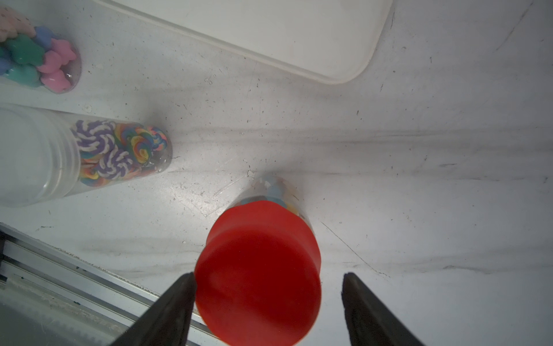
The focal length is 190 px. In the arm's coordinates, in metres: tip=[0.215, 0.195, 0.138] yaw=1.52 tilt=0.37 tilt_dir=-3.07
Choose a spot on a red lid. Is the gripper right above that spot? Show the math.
Red lid: pixel (258, 270)
Where the gripper would land: (269, 283)
Gap right in the image ≈ -0.004 m
Gap up in the image ≈ 0.014 m
Image right, in the arm's axes = (cos(yaw), sin(yaw)) = (cos(1.52), sin(1.52)) = (0.051, 0.999)
Image up, in the arm's axes = (-sin(yaw), cos(yaw)) = (-0.999, 0.051)
Move = gap right × image right + gap up × image up = -0.004 × (0.051, 0.999) + 0.014 × (-0.999, 0.051) = (-0.014, -0.003) m
Goal = tip + move = (0.215, 0.195) + (-0.014, -0.003) = (0.201, 0.192) m
Distance to move = √((-0.014)² + (-0.003)²) = 0.014 m
Lined up (within 0.02 m)? 0.014 < 0.02, so yes
